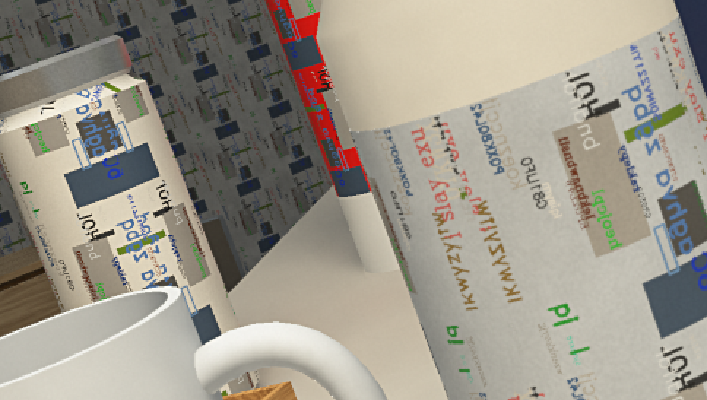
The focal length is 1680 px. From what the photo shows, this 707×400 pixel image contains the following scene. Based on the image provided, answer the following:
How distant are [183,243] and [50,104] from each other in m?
0.07

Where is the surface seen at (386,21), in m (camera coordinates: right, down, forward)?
(0.006, -0.033, 0.308)

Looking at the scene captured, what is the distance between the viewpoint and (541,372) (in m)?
0.32

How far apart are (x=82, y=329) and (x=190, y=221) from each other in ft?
0.77

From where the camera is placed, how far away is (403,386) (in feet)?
1.96

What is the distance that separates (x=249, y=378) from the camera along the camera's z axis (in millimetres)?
651

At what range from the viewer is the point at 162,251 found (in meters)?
0.63

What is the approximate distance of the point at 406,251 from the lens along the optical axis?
32.9 centimetres

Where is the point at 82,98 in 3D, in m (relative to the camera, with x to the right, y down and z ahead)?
(-0.099, -0.037, 0.621)

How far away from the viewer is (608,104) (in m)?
0.31

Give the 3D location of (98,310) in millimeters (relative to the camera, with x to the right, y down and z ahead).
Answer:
(-61, 27, 410)

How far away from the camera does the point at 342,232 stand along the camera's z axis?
0.98m

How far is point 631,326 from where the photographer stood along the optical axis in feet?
1.02

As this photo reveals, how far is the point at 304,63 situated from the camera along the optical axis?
0.80 metres
